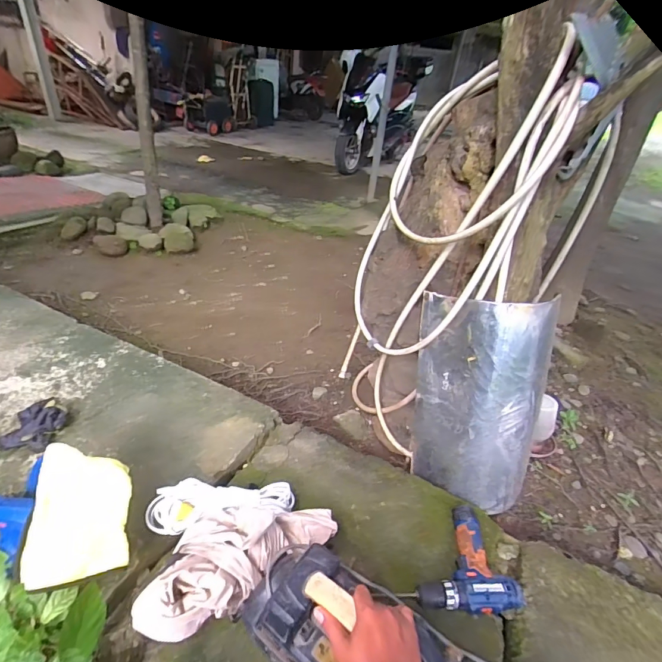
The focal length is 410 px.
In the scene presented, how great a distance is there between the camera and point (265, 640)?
600 millimetres

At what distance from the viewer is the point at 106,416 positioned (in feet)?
3.403

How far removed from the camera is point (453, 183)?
98.8 cm

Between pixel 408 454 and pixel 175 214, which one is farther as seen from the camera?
pixel 175 214

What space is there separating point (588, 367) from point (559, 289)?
0.439 metres

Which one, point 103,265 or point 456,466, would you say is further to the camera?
point 103,265

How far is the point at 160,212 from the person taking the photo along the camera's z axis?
8.167 ft

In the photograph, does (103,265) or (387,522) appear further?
(103,265)

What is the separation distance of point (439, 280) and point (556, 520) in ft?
2.250

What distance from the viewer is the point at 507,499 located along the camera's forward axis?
3.376ft

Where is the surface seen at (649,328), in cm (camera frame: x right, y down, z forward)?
(154.0, -1.0, 196.2)

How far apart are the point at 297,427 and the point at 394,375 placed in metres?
0.315

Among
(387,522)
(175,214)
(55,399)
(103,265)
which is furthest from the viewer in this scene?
(175,214)

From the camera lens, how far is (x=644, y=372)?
5.378 ft

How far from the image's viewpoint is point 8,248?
6.919 feet

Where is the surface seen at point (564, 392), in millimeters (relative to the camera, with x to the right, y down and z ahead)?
(859, 225, 1494)

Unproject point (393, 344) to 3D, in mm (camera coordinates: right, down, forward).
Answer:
(171, 37, 1116)

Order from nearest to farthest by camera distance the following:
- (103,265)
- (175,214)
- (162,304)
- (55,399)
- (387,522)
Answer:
(387,522)
(55,399)
(162,304)
(103,265)
(175,214)

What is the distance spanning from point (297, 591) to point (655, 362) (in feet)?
5.969

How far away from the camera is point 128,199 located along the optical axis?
250.1cm

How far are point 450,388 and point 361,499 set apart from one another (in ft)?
1.102

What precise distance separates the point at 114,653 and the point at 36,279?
1.843 metres

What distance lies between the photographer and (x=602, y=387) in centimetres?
149.9
